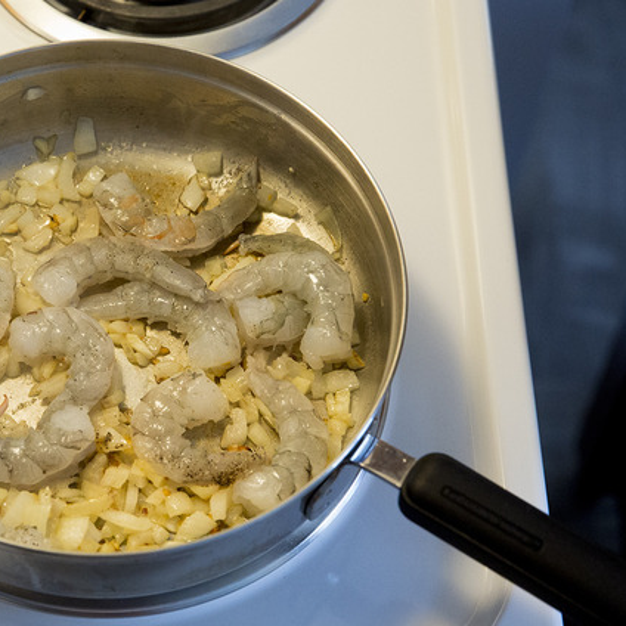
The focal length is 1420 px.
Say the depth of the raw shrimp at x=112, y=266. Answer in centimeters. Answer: around 60.0 centimeters
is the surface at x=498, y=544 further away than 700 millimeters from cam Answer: no
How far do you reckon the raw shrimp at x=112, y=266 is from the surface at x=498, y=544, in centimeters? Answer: around 20.8 centimeters
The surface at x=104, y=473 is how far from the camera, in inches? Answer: around 22.5 inches
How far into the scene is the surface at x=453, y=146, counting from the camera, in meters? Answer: around 0.613 meters
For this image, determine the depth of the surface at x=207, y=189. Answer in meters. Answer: around 0.644 meters
